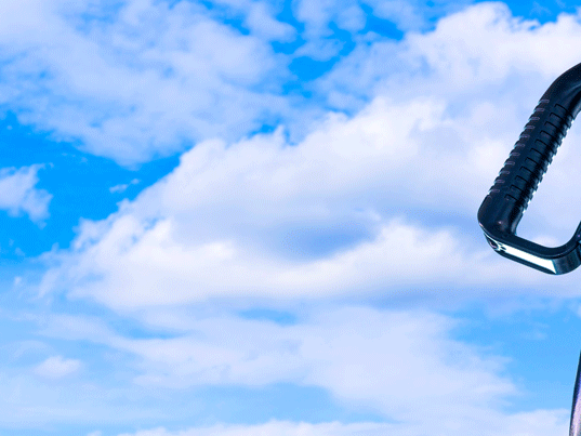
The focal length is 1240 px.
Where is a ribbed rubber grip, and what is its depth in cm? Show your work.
Location: (531, 158)
Edges: (509, 227), (557, 103)
Span in the image = √((557 - 509)² + (227 - 103)²) = 133 px
Physical span ≈ 10.0 cm
Distance from the camera = focal length × physical span / span in the image = 1240 × 10.0 / 133 = 93.2 cm
